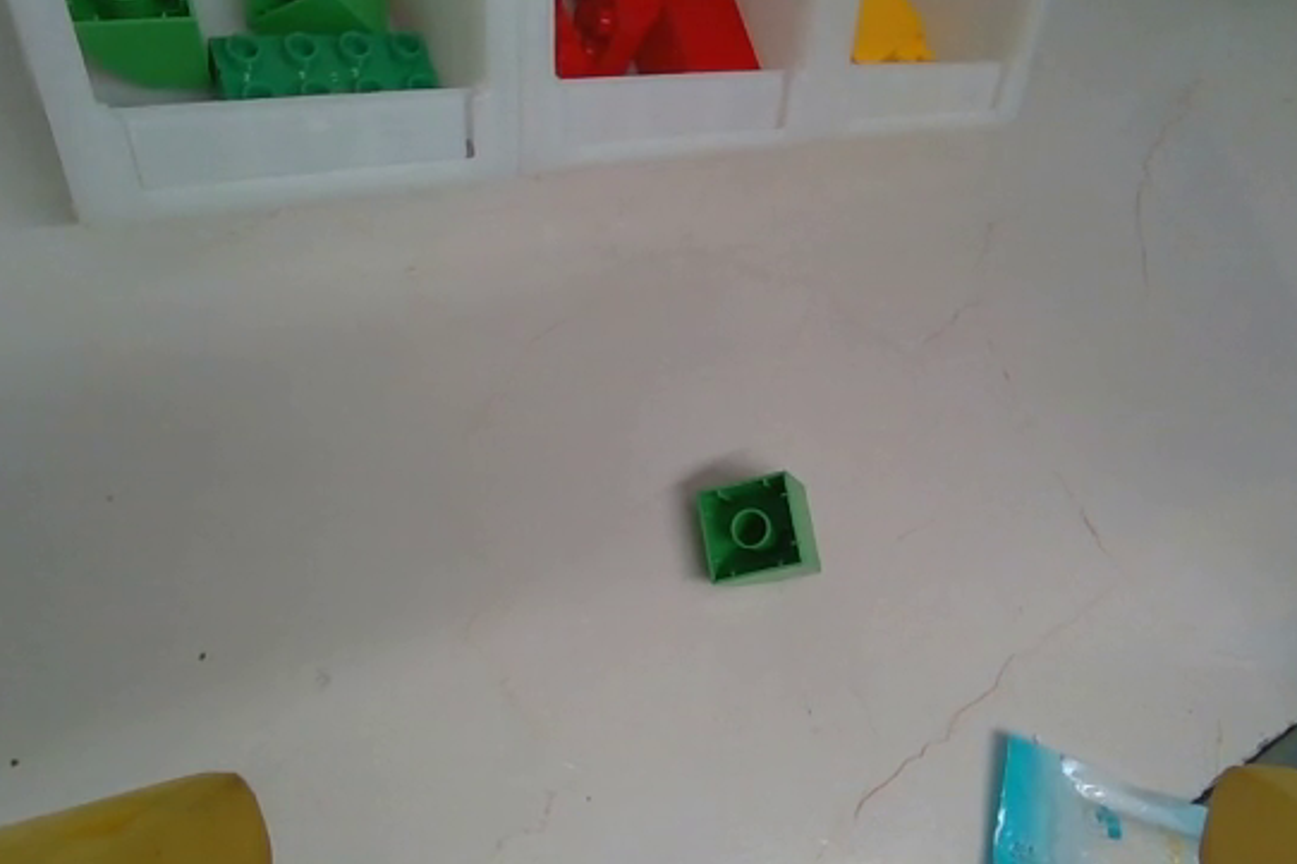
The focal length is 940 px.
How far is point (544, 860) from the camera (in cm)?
26.7
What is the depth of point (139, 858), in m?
0.08
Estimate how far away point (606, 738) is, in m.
0.28
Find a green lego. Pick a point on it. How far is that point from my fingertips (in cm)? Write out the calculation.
Where the fingertips would meet: at (732, 820), depth ≈ 9.4 cm
Green lego: at (754, 525), depth ≈ 31.3 cm
Forward = object depth - fingertip depth = 31.3 - 9.4 = 21.9 cm
Right of the fingertips ≈ 1.1 cm
Down from the fingertips ≈ -1.7 cm
Total distance = sqrt(forward^2 + right^2 + down^2) = sqrt(21.9^2 + 1.1^2 + (-1.7)^2) = 22.0 cm
